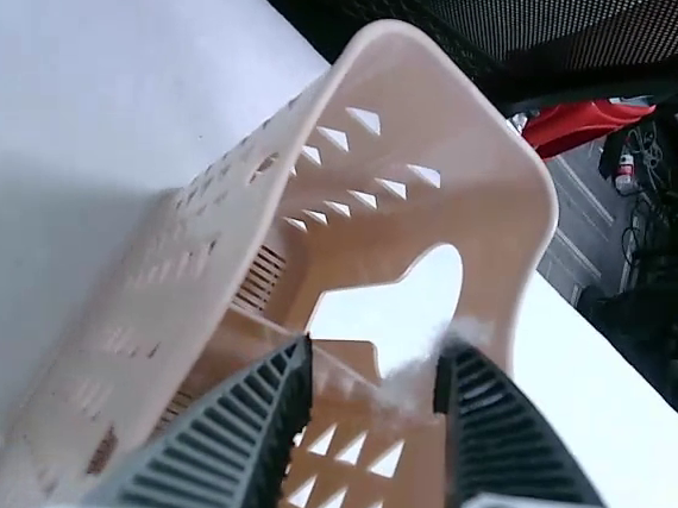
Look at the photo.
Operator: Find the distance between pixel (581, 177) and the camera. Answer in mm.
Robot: 1493 millimetres.
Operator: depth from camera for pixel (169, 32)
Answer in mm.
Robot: 216 millimetres.
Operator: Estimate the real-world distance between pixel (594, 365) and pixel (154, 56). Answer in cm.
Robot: 30.3 centimetres.
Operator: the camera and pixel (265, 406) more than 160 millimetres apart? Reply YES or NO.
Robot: NO.
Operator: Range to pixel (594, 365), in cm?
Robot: 33.7 centimetres.
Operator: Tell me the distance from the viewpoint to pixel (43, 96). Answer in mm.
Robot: 192 millimetres.
